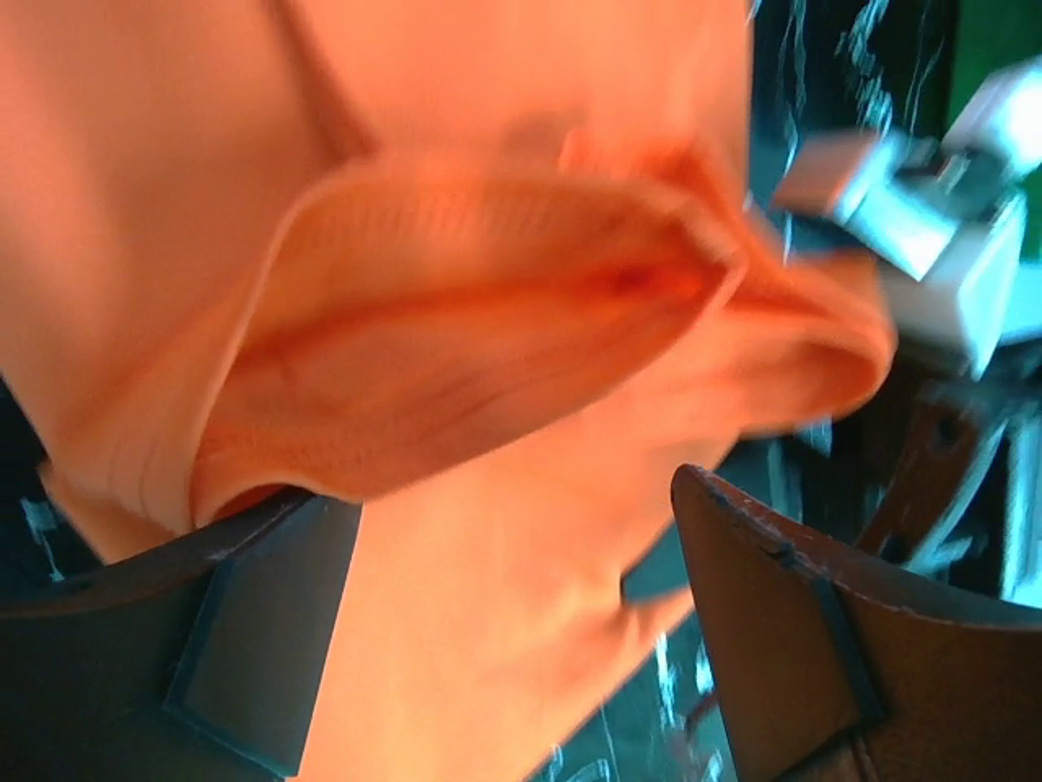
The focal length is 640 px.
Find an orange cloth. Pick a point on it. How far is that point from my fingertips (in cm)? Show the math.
Where the fingertips would meet: pixel (515, 479), depth ≈ 14.9 cm
Orange cloth: pixel (179, 326), depth ≈ 12.3 cm
Ahead = object depth − fingertip depth = 12.3 − 14.9 = -2.6 cm
Right of the fingertips ≈ -6.5 cm
Down from the fingertips ≈ -3.3 cm
Total distance = √(ahead² + right² + down²) = √((-2.6)² + (-6.5)² + (-3.3)²) = 7.7 cm
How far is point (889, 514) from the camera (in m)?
0.16
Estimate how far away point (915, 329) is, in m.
0.19
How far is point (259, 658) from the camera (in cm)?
9.5
